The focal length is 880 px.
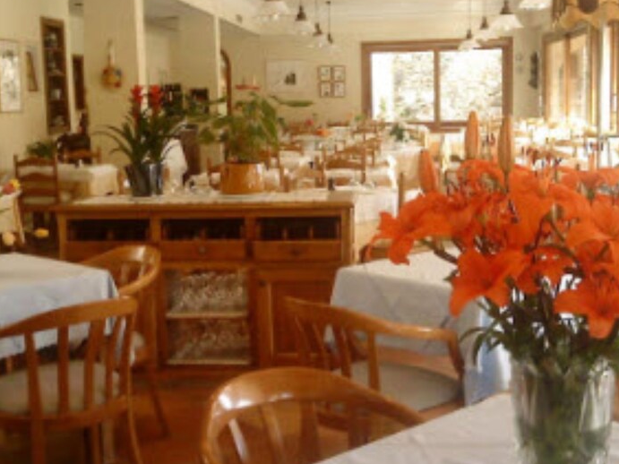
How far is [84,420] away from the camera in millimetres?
3016

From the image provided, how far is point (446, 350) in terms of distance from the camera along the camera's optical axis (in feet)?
11.0

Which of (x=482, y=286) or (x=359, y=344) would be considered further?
(x=359, y=344)

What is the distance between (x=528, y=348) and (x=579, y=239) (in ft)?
0.74

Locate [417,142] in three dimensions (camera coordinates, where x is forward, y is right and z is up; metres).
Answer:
(12.37, 1.53, 1.26)

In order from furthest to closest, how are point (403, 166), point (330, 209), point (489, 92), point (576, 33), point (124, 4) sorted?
point (489, 92) > point (576, 33) > point (403, 166) > point (124, 4) > point (330, 209)

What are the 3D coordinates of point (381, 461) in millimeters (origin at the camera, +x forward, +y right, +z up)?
(1645, 133, -425)

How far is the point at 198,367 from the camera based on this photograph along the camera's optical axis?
4.57m

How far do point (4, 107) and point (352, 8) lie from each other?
28.1 ft

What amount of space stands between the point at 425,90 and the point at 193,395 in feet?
43.4

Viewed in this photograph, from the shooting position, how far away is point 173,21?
13398mm

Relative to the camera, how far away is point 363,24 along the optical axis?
653 inches

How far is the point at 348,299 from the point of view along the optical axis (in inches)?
146

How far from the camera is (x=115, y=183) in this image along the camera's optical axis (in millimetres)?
8639

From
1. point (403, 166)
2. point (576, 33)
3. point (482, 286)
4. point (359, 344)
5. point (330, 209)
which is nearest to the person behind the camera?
point (482, 286)

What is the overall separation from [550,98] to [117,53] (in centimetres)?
866

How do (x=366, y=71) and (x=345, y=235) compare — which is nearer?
(x=345, y=235)

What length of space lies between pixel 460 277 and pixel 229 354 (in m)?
3.40

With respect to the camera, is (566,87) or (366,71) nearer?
(566,87)

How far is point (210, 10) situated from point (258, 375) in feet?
35.3

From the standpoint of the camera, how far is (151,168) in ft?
15.6

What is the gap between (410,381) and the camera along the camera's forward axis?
10.3ft

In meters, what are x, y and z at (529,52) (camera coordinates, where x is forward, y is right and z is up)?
(16.18, 4.06, 3.31)
